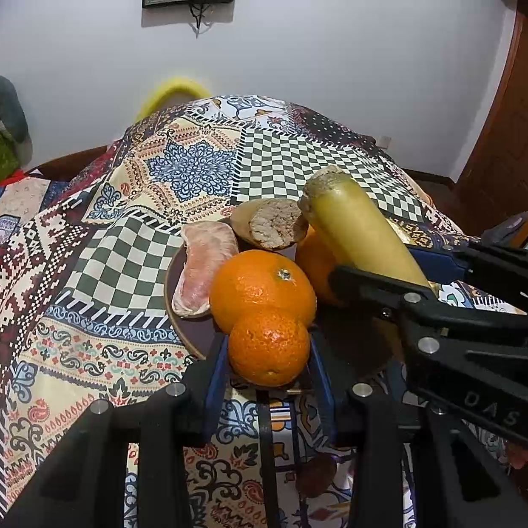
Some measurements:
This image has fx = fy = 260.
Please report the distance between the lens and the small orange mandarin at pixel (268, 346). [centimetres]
About 10.1 cm
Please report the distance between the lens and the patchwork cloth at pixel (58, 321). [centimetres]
About 12.9 cm
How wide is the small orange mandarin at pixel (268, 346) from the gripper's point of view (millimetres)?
About 34 mm
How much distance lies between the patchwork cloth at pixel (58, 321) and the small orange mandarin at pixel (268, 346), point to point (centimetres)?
About 14.3 cm
